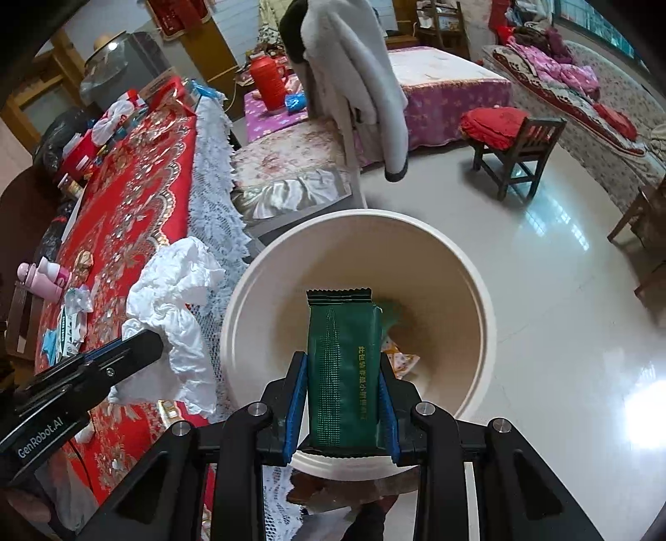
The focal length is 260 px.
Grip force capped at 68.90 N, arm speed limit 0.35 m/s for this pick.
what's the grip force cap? 68.90 N
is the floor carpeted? no, it's shiny and smooth
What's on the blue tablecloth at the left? The tablecloth on the left is red, not blue, and it has crumpled white tissue or plastic and other clutter on it.
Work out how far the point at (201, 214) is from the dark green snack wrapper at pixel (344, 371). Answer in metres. 0.389
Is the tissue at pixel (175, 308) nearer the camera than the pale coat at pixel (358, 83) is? Yep.
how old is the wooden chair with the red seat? can't tell from a photo
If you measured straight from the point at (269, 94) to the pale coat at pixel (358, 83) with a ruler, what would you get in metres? 0.795
